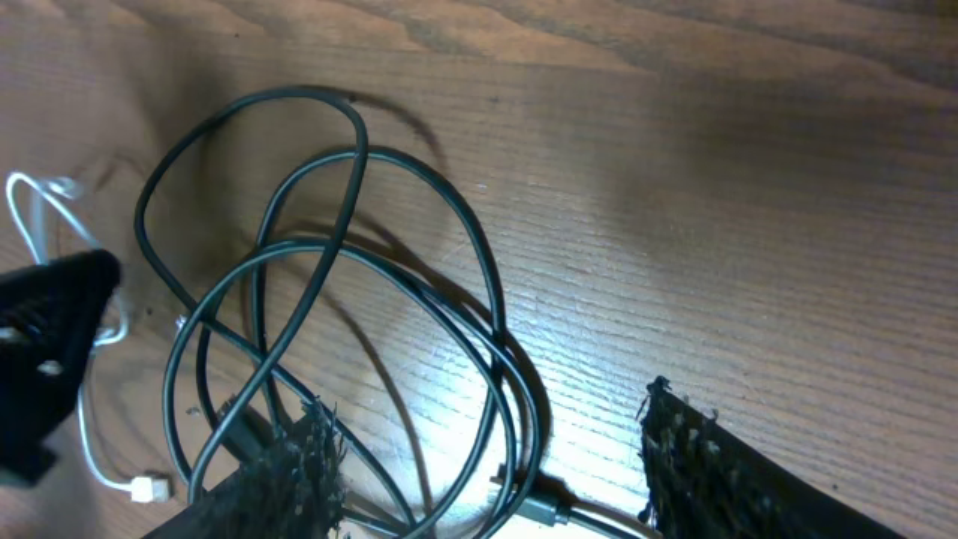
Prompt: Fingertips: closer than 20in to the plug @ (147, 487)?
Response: Yes.

